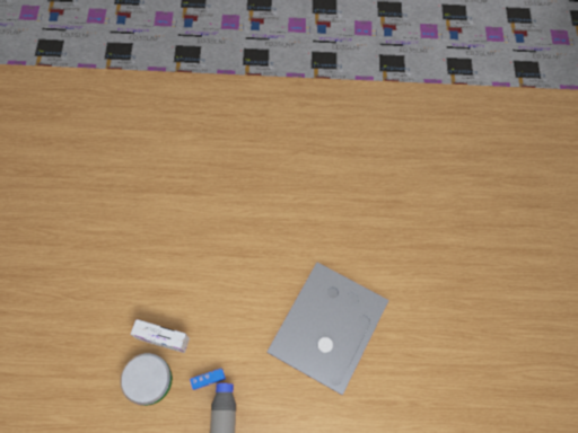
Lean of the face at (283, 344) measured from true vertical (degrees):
90
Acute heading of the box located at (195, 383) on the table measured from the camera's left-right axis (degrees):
19
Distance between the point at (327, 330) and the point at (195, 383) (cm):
25.0
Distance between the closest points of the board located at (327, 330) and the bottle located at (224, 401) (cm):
8.1
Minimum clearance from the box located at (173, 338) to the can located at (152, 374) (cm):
1.9
